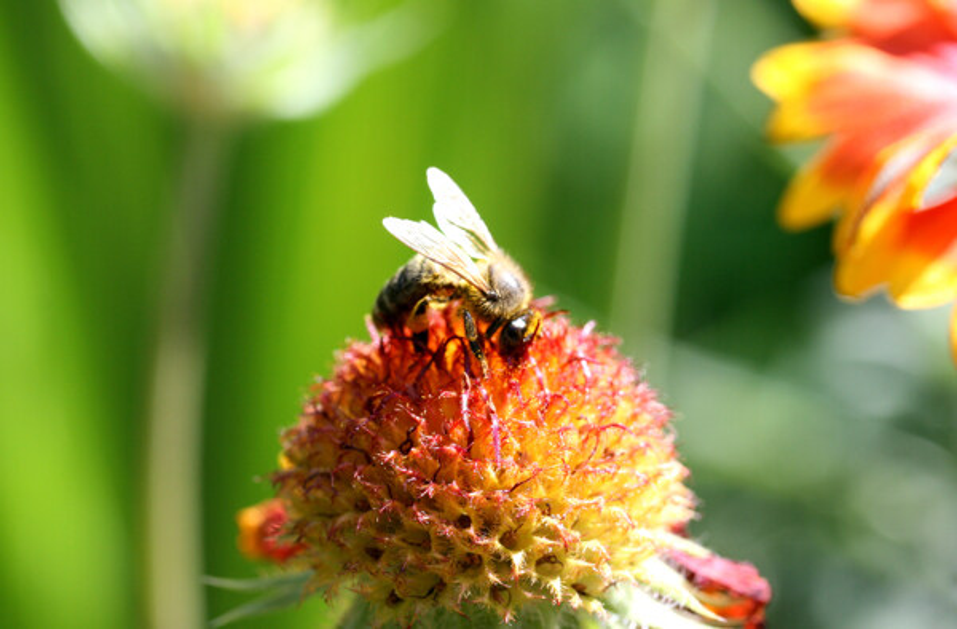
Estimate, in the real 3D scene, the distance from pixel (641, 435) to the honey bee seen at (456, 276). Roughly is fine. Roughly 2 cm
camera to the honey bee seen at (456, 276) distance pls
Roughly is fine. Roughly 13 cm
the depth at the spiky flower disc? Roughly is fine. Roughly 12 cm
How much distance separates the camera from pixel (485, 409)? Roughly is fine. Roughly 13 cm
Is pixel (634, 404) less than 8 cm from the camera? No
Say the depth of pixel (641, 435). Roughly is fine. Roughly 13 cm
